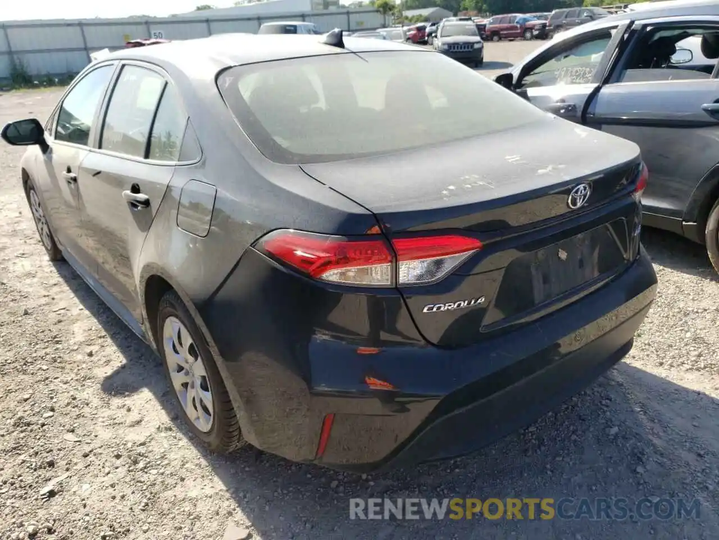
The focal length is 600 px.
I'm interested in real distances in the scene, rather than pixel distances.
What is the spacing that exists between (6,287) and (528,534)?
412 cm

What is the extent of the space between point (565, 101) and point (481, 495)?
3.32 metres

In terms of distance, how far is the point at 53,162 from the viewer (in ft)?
12.6

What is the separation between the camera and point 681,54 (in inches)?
178

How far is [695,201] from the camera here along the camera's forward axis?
3906 millimetres

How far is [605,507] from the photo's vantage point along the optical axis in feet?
7.41

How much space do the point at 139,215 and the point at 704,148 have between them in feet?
11.2

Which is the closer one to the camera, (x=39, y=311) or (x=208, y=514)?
(x=208, y=514)

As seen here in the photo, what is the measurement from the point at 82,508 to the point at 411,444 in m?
1.41

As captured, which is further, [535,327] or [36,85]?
[36,85]

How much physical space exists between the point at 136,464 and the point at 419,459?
1354 mm

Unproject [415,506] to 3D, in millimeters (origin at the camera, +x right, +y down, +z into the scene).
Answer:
(217, 906, 2320)

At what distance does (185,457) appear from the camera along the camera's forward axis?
2650mm

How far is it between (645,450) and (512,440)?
54 cm

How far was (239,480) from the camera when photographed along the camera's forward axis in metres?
2.49

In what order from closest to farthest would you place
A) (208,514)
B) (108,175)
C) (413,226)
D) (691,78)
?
(413,226), (208,514), (108,175), (691,78)

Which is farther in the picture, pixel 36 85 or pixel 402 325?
pixel 36 85

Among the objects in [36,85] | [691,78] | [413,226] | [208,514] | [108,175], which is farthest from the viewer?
[36,85]

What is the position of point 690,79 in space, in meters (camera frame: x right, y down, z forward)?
(2.19, -1.26, 4.01)

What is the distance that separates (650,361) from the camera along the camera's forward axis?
3148 mm

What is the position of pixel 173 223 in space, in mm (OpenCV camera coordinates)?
(-728, -181, 2365)

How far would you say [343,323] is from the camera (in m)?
1.82

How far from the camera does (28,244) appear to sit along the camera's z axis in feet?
18.0
